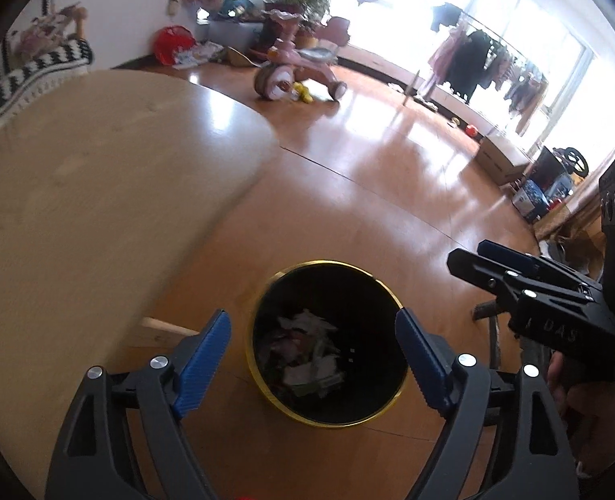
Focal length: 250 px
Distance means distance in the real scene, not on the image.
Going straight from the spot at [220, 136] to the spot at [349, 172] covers 883mm.
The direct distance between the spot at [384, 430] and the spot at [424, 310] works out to 391mm.
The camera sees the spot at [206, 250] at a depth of 623mm.
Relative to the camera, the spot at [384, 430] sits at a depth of 459mm.
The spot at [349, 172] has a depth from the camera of 1001mm.
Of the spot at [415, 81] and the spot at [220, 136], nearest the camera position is the spot at [220, 136].
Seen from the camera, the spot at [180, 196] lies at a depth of 142mm.
